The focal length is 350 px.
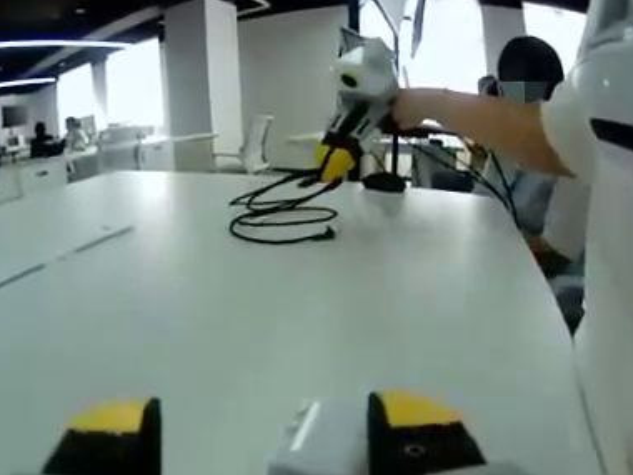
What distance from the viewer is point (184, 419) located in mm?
171

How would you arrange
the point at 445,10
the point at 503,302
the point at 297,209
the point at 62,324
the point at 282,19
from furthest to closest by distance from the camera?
the point at 282,19, the point at 445,10, the point at 297,209, the point at 503,302, the point at 62,324

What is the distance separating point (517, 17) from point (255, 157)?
399.9 centimetres

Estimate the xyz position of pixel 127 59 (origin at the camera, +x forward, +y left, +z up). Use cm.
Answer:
(460.7, 299.2, 298.3)

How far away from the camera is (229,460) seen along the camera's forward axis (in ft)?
0.487

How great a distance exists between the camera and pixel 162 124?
15.161 ft

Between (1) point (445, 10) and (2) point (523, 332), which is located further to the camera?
(1) point (445, 10)

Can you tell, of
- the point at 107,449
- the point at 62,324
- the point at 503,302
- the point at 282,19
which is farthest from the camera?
the point at 282,19

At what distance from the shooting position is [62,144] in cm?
249.5

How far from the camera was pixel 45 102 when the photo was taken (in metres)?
4.982

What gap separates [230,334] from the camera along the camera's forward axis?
25.6 centimetres

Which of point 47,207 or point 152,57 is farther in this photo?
point 152,57

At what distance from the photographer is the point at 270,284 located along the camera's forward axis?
0.336 m

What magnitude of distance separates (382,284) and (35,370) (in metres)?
0.313

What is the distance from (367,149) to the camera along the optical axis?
0.444 meters

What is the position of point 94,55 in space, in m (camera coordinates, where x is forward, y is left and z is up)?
(4.650, 3.780, 3.273)

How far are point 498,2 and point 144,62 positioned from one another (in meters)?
5.330

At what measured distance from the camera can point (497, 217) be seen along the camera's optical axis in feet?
1.824

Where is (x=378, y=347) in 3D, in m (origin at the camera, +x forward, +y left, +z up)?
(0.245, -0.047, -0.079)

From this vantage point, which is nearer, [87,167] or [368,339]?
[368,339]

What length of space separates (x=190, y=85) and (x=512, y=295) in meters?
4.453

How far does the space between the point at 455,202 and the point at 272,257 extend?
42.1 centimetres

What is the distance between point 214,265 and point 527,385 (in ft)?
1.060
